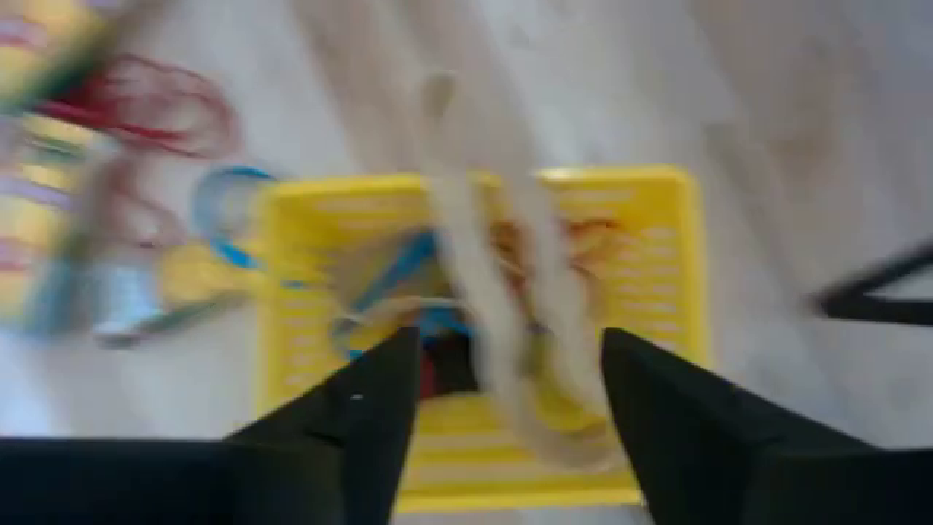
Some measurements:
> To get the tool pointing straight at the yellow basket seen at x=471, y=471, which way do I go and by how much? Use a full sentence.
To line the gripper up with the yellow basket, it should move 0.9 cm to the left and 7.4 cm down.
